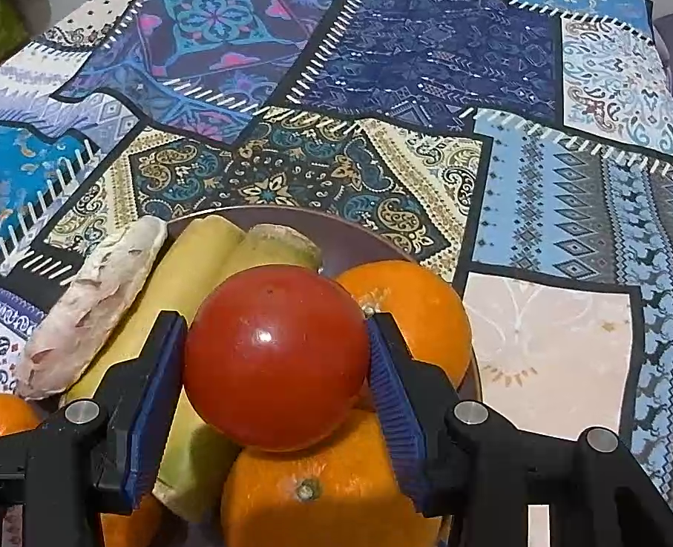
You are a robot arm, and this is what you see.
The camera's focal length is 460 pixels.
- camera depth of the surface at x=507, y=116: 293 mm.
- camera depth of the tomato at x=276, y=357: 100 mm.
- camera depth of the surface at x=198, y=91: 323 mm.
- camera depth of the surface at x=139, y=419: 73 mm.
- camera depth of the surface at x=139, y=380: 82 mm.
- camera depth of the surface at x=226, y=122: 308 mm.
